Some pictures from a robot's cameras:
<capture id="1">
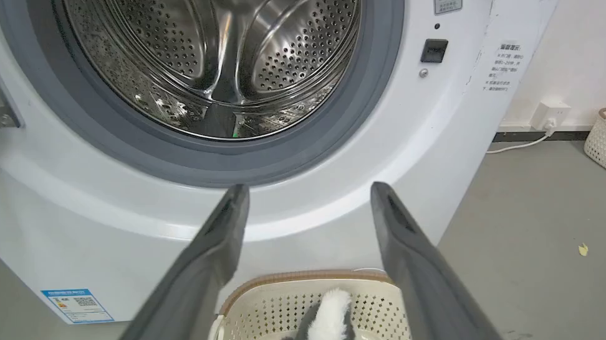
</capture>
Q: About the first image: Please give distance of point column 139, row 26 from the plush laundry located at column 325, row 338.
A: Straight line: 0.624 m.
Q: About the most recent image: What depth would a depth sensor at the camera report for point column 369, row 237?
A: Maybe 0.430 m.
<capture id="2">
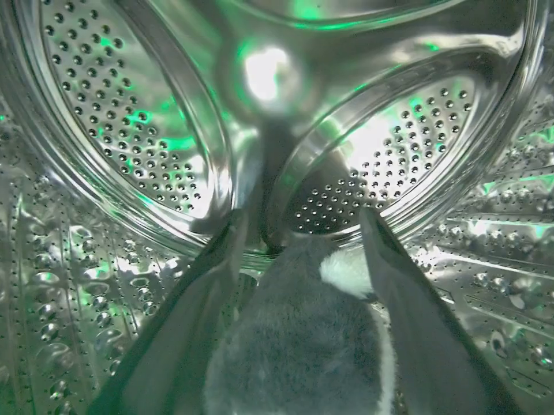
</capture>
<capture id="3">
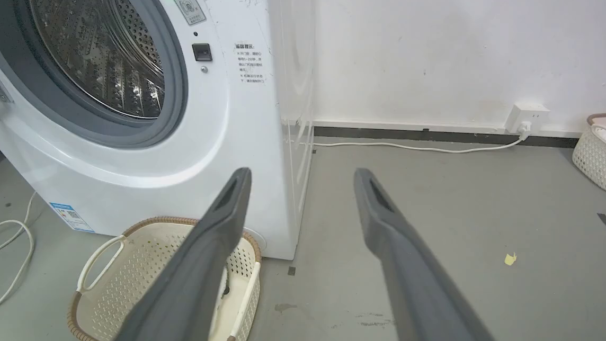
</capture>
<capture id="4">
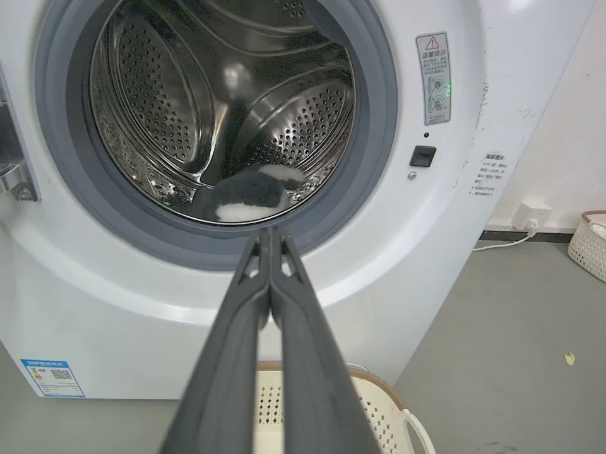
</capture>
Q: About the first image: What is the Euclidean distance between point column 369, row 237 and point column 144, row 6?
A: They're about 0.573 m apart.
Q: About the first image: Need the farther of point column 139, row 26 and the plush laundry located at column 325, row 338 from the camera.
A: The more distant is point column 139, row 26.
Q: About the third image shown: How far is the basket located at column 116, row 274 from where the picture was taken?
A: Approximately 0.490 m.
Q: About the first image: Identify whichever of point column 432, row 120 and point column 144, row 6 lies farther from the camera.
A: Point column 144, row 6, I'd say.
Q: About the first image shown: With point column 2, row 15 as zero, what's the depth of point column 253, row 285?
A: Point column 253, row 285 is farther by 0.208 m.
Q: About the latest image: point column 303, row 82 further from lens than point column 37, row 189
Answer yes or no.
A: Yes.
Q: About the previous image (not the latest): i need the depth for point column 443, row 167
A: Approximately 0.841 m.
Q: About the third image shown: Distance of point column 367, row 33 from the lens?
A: That's 0.734 m.
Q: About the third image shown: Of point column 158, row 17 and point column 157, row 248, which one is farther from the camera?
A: Looks like point column 157, row 248.
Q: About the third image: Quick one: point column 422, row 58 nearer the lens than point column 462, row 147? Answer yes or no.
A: Yes.
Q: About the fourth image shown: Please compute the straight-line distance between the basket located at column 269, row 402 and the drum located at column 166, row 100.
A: Close to 0.595 m.
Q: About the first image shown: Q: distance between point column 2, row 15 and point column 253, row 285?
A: The distance is about 0.393 m.
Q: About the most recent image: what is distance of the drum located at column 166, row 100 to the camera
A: Estimated at 0.605 m.
